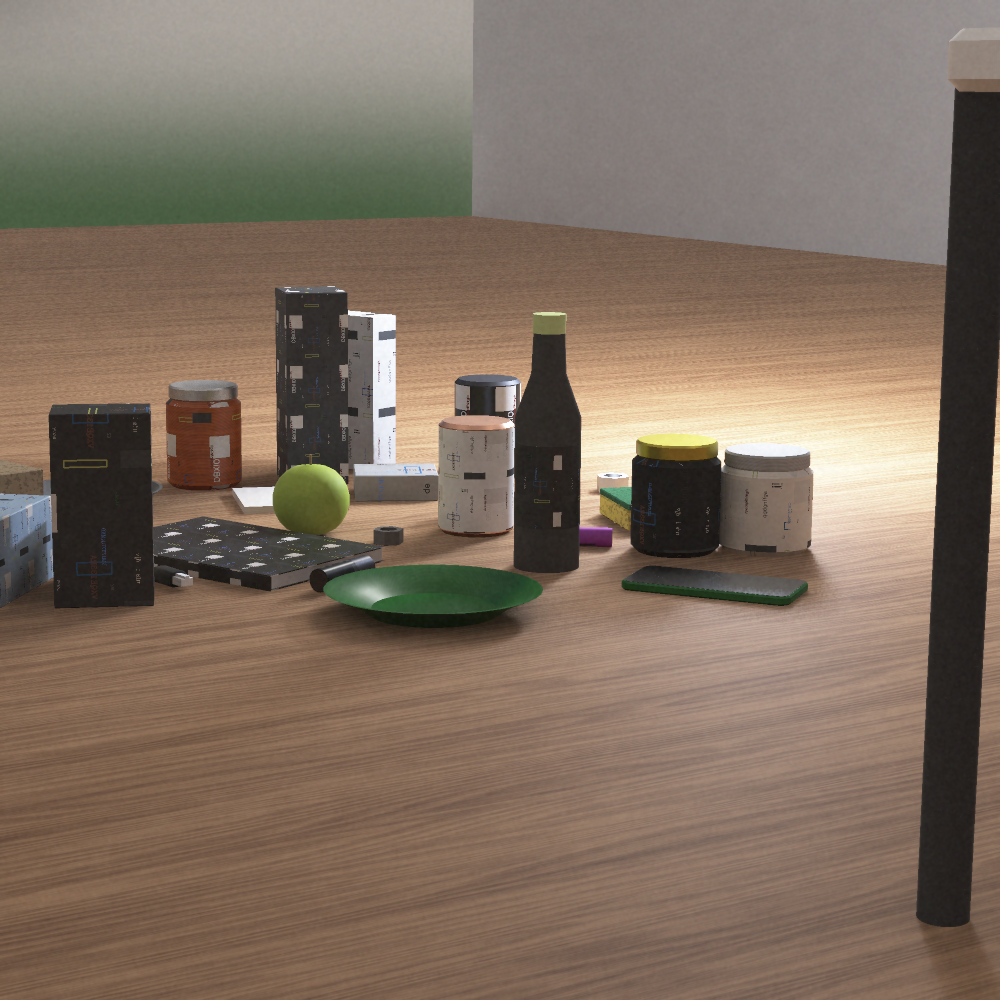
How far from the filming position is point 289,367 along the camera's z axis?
2.354m

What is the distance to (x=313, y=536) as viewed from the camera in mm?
2049

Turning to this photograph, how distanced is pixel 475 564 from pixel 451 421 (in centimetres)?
18.4

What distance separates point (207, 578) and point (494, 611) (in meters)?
0.311

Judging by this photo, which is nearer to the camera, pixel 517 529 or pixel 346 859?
pixel 346 859

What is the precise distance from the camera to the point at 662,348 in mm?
3669

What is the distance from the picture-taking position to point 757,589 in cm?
187.3

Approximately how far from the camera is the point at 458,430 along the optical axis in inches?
82.66

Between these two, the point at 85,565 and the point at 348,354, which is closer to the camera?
the point at 85,565

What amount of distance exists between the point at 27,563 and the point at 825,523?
0.806m

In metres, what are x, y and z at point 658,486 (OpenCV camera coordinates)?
(0.147, -0.012, 2.020)

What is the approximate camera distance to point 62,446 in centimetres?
179.3

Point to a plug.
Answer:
(171, 576)

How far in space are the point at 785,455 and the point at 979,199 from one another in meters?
0.963

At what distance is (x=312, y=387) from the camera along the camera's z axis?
2364 mm

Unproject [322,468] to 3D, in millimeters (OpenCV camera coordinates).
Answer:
(-171, -30, 2106)

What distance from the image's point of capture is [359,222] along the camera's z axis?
6.962 meters

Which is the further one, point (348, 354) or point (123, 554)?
point (348, 354)

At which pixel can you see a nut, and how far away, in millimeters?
(388, 536), 2075 millimeters
